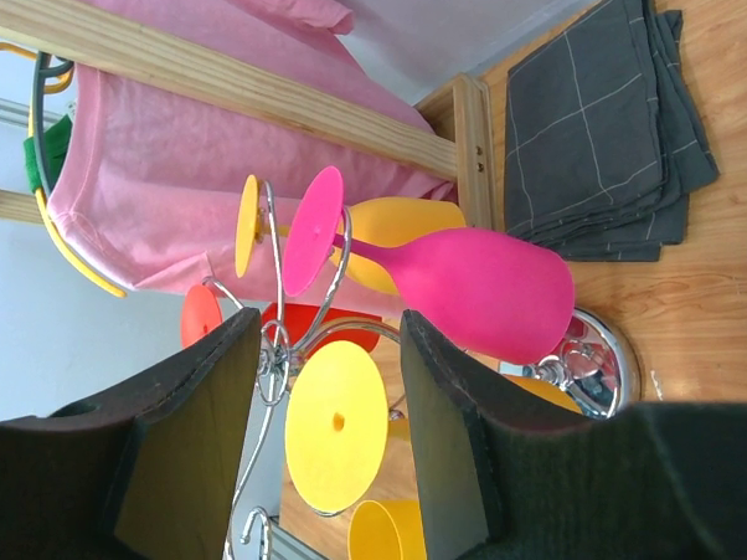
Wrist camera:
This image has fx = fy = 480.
<question>Is the pink shirt at (145, 199) found on the right side of the jaws from the camera's view? Reply YES or NO.</question>
<answer>NO</answer>
<question>Lateral offset direction of the grey cloth at (608, 155) relative to the TCP: left or right?</question>
<answer>right</answer>
<question>How far ahead of your fingertips is the grey cloth at (608, 155), counting only the way the gripper faces? (Unit: meters) Digits only.</question>
<answer>0.289</answer>
<question>Tell me whether the jaws would still fall short of the pink shirt at (145, 199) once pushed 0.1 m along their axis. Reply YES or NO.</question>
<answer>YES</answer>
